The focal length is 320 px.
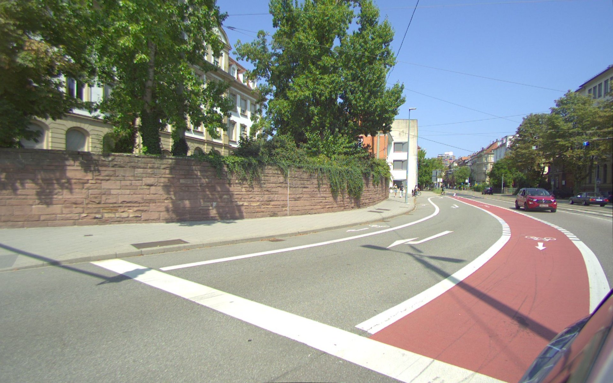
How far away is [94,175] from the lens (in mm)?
10409

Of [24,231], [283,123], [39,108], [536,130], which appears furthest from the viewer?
[536,130]

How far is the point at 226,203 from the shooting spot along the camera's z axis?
42.3ft

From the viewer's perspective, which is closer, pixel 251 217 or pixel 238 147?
pixel 251 217

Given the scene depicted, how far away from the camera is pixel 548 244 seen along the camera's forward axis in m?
8.73

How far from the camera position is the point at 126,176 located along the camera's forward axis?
35.6ft

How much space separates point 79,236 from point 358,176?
14752 millimetres

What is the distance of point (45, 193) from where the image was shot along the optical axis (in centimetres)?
985

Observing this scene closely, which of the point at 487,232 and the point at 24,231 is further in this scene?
the point at 487,232

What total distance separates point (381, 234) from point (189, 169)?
737 centimetres

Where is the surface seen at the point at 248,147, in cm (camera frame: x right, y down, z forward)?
(-276, -199, 1625)

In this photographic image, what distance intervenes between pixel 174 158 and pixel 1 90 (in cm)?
542

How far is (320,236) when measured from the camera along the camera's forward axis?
1029 centimetres

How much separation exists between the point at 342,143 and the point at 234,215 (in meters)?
14.1

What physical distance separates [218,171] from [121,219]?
366 centimetres

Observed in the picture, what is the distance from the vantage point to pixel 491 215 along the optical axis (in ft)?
58.3

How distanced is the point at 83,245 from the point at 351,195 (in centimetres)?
1478

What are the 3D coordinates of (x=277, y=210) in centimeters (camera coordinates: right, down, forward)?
(-115, 101, 1451)

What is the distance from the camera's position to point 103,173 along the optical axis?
1050cm

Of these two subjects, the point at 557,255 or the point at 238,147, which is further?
the point at 238,147

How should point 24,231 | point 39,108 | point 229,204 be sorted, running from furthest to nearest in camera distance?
1. point 229,204
2. point 39,108
3. point 24,231

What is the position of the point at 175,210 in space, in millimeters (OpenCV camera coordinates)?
(-4706, 819, 11747)

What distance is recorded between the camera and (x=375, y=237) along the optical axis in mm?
9890
